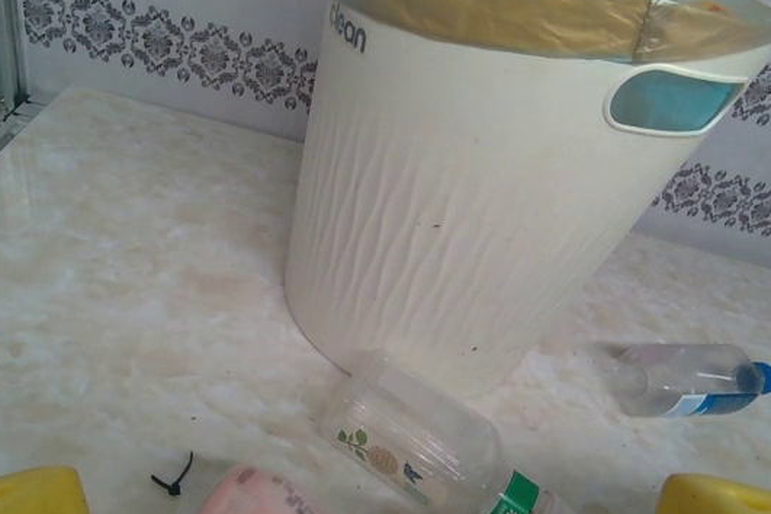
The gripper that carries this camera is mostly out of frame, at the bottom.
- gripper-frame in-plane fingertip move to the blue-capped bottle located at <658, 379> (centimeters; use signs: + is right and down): +23, +19
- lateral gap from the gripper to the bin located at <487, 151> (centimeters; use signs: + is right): +6
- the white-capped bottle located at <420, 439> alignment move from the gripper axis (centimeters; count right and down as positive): +3, +16
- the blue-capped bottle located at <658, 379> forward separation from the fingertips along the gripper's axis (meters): 0.31
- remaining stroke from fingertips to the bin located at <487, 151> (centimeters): 21
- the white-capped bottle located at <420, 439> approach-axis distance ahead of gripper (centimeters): 20
